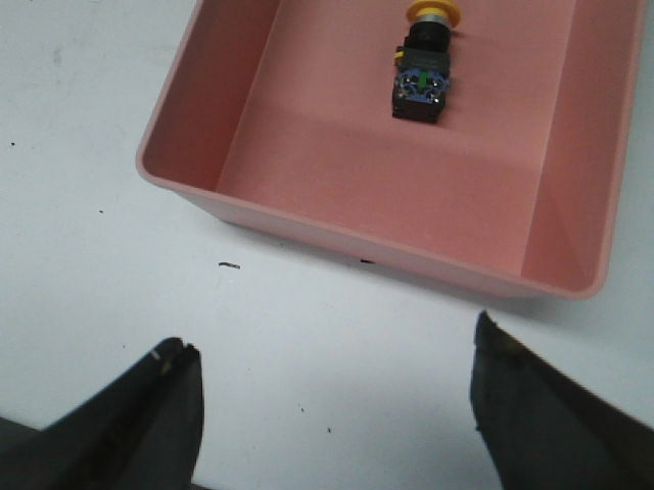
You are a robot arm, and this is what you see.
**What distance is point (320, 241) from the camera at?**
Looks like 31.3 cm.

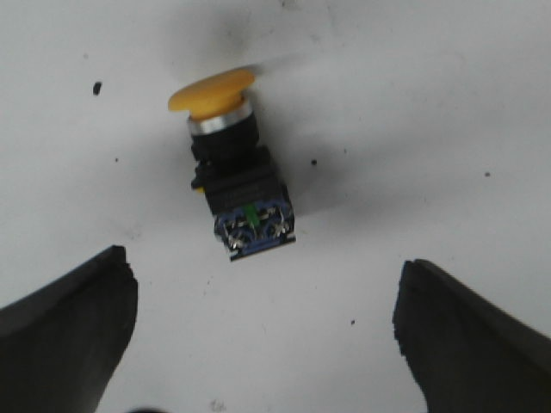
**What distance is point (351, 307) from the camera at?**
Looks like 23.5 cm.

